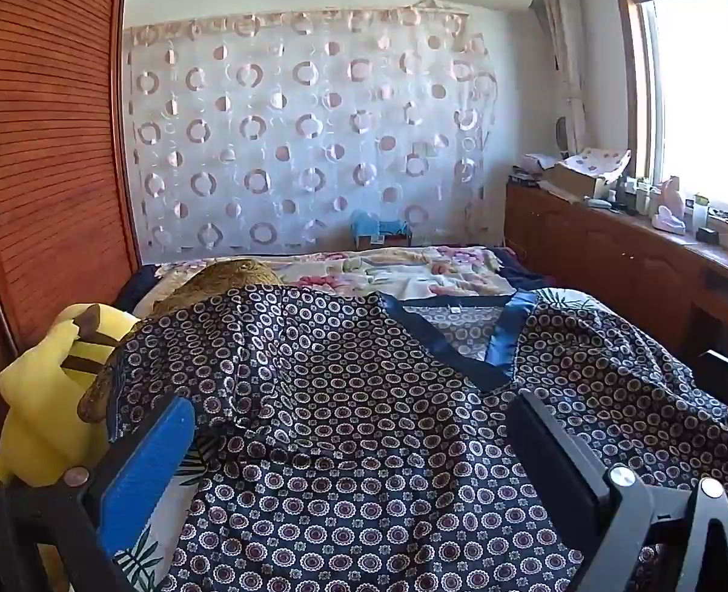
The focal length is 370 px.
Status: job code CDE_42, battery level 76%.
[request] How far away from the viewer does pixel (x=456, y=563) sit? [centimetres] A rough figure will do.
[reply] 19 cm
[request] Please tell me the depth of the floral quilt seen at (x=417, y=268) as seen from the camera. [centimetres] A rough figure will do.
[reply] 137 cm
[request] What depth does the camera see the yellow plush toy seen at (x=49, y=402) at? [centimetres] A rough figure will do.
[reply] 36 cm
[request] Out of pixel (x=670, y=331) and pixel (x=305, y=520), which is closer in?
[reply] pixel (x=305, y=520)
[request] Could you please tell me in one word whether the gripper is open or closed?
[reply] Open
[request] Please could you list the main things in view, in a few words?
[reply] Patterned garment, yellow plush toy, floral bed cover, curtains, wooden cabinet, bottles, window
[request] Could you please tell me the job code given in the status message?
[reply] CDE_42
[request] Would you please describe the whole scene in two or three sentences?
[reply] A dark patterned garment with a blue-trimmed V-neck is spread out in front of an open gripper, with a yellow plush toy to the left. Behind it is a floral bed cover, and a sheer curtain with circle patterns hangs on the far wall. A wooden cabinet topped with bottles and boxes stands by a bright window on the right.
